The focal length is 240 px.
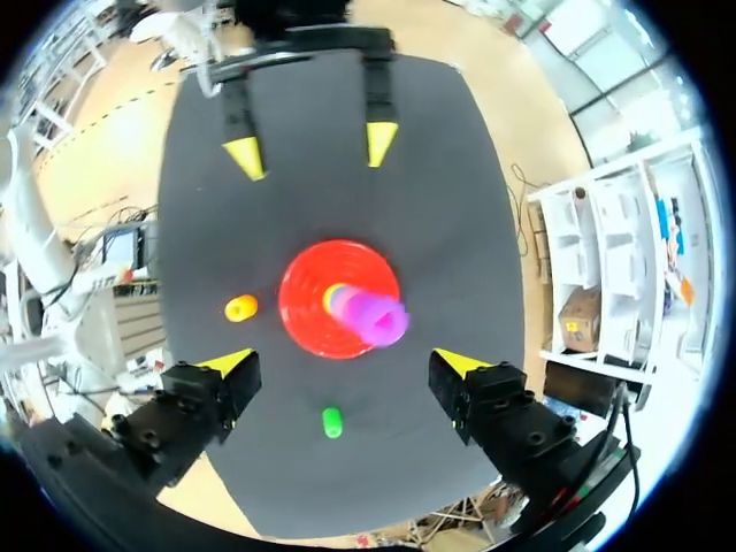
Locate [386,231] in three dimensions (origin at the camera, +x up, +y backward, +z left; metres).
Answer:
(0.058, -0.375, -0.052)

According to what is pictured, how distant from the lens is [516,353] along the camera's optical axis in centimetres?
41.8

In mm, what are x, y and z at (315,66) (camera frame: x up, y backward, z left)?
(419, -368, 78)

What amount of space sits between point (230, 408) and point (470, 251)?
1.403 ft

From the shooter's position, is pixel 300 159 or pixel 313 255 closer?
pixel 313 255

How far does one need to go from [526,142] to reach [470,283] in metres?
1.809

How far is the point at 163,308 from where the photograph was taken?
0.307 meters

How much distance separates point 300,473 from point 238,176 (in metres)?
0.540

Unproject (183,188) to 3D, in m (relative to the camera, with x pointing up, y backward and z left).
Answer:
(0.136, -0.319, 0.286)

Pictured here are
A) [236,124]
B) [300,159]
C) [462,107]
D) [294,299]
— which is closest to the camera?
[236,124]

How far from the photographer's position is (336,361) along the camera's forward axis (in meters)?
0.353

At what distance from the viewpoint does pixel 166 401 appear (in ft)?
0.166

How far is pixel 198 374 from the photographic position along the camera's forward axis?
63mm

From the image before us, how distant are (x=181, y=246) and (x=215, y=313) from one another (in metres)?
0.122

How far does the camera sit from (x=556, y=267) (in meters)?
1.141

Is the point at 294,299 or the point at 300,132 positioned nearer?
the point at 294,299

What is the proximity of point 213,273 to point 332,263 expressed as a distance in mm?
185

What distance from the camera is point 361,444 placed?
353 millimetres

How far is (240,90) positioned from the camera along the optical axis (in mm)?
126

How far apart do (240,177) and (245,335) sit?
9.66 inches

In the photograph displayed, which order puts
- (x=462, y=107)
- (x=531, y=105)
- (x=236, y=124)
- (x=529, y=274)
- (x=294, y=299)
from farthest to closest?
1. (x=531, y=105)
2. (x=529, y=274)
3. (x=462, y=107)
4. (x=294, y=299)
5. (x=236, y=124)

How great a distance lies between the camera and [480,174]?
16.41 inches
